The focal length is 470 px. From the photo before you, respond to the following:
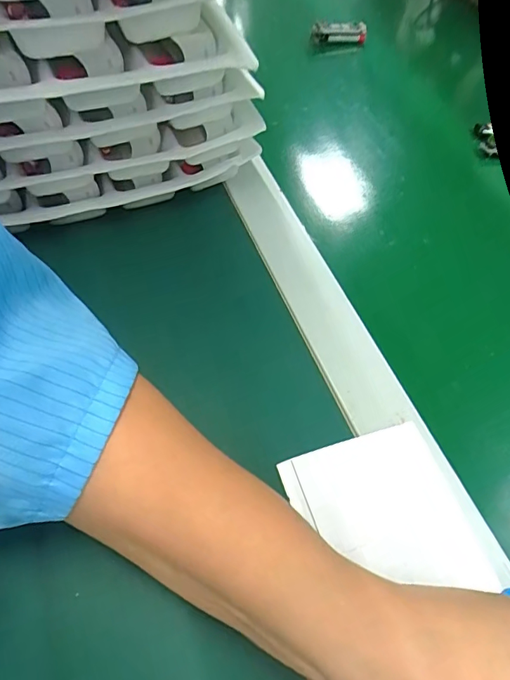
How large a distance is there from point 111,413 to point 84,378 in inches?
0.71

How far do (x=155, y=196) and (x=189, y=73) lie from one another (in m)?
0.090

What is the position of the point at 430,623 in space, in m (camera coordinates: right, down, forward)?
(0.053, 0.086, 0.143)

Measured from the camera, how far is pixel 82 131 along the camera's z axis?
0.255 metres

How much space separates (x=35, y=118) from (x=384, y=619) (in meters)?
0.281

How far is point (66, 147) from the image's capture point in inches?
10.95

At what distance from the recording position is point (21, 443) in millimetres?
165

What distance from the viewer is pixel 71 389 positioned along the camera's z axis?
176 millimetres

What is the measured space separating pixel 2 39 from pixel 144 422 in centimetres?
18.7

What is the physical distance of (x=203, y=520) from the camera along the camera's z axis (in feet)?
0.528

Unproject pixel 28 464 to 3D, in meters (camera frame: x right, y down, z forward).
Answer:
(-0.080, 0.044, 0.167)

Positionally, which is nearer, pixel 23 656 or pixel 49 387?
pixel 49 387

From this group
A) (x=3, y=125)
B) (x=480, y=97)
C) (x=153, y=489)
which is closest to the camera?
(x=153, y=489)

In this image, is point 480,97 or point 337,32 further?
point 480,97

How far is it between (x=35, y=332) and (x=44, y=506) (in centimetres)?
6.7

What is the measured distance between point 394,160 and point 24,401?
0.701 m

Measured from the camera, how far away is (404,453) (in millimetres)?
256

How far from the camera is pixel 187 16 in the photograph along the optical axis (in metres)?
0.240

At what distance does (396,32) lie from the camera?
0.789 metres

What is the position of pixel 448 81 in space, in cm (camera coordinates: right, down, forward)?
(29.8, -39.9, 72.4)

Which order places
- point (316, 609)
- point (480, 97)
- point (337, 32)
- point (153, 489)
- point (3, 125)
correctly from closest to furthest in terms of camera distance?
point (316, 609) → point (153, 489) → point (3, 125) → point (337, 32) → point (480, 97)

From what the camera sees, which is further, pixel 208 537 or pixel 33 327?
pixel 33 327

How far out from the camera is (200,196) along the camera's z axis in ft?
1.131
